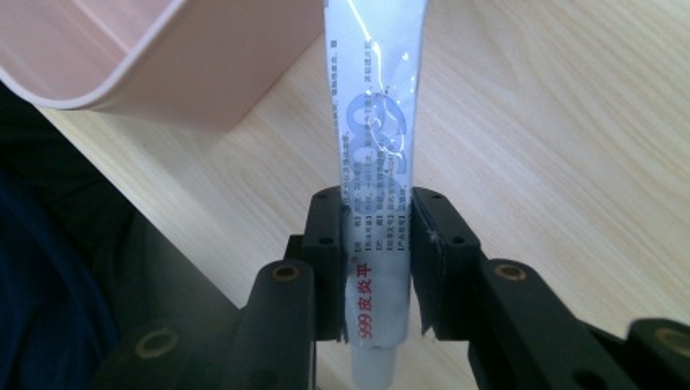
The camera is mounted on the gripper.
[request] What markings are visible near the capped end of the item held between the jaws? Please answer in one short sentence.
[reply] The number 999 and Chinese characters are printed in red near the capped end.
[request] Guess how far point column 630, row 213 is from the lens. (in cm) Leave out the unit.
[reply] 22.9
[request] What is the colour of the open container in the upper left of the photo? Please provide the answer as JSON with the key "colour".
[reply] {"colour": "pale pink"}
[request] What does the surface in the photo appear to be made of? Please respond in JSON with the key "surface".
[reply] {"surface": "light wood or wood-effect material"}
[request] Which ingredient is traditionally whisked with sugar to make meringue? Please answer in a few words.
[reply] Egg whites
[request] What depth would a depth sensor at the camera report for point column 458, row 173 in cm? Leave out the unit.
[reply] 23.6
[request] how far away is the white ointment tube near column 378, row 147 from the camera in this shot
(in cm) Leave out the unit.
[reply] 9.2
